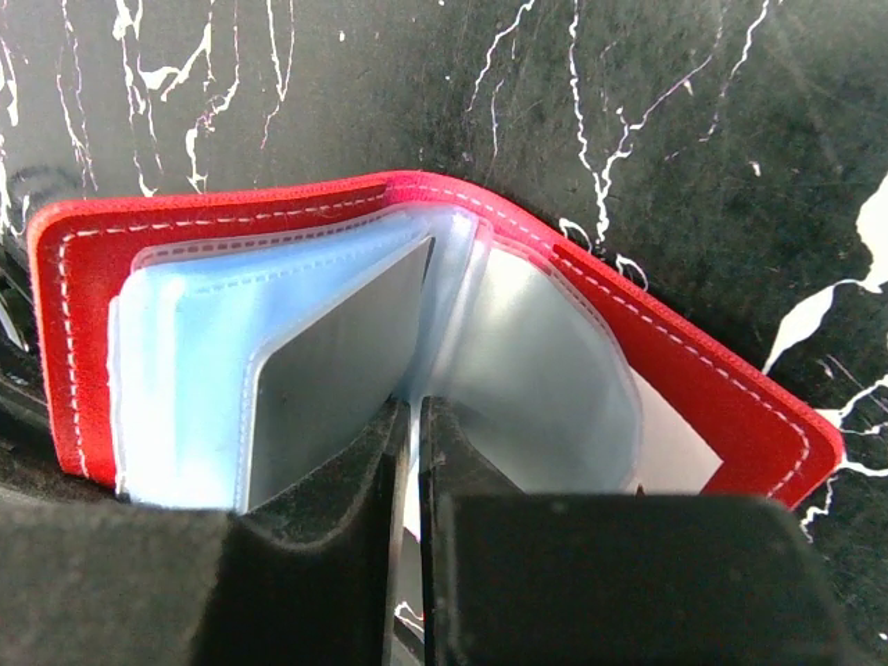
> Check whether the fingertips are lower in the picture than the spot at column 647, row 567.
nope
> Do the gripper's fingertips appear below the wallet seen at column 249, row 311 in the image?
yep
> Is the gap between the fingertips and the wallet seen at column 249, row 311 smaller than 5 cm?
nope
